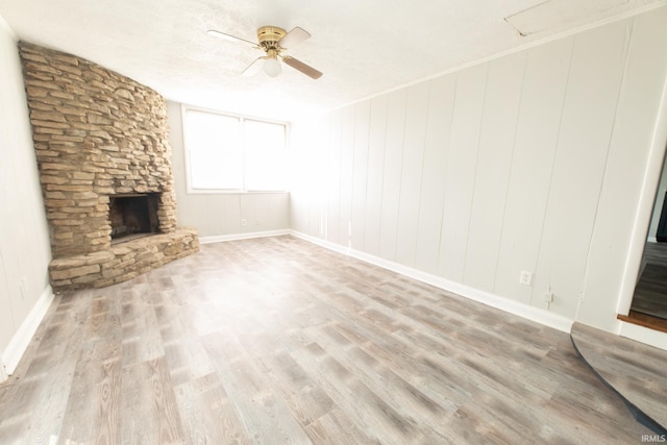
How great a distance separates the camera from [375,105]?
3.61 m

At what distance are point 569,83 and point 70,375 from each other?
4142 millimetres

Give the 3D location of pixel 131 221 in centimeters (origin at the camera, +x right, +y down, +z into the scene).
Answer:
(-321, -2, 401)

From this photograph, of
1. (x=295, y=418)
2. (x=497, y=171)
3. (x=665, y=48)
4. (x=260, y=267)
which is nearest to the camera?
(x=295, y=418)

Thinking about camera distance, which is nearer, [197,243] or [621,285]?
[621,285]

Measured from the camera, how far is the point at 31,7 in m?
1.89

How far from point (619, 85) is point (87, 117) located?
4913mm

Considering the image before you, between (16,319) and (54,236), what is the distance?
1.28 m

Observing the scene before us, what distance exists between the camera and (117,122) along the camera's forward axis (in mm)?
3072

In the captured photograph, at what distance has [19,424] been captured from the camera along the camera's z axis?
4.05ft

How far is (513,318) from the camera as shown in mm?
2361

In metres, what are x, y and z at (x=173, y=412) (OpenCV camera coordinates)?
(-0.84, 1.00, 1.33)

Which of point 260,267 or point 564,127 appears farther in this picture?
point 260,267

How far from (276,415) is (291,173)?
492 cm

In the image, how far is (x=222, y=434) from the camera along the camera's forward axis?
1.22 metres

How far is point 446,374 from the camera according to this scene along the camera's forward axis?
165 cm

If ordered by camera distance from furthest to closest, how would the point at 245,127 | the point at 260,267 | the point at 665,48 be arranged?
the point at 245,127 → the point at 260,267 → the point at 665,48

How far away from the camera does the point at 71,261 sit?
2.68 meters

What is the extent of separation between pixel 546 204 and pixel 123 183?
4.73 m

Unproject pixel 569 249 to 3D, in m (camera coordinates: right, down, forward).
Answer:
(2.00, 0.23, 2.14)

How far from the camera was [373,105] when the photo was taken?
11.9ft

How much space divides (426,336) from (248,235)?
426 cm

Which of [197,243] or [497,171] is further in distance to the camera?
[197,243]
